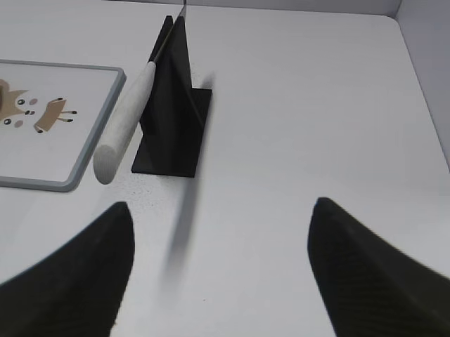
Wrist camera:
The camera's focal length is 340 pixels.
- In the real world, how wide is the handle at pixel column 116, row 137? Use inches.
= 0.8
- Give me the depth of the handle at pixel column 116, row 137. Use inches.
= 10.3
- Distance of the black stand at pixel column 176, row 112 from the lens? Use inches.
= 16.1
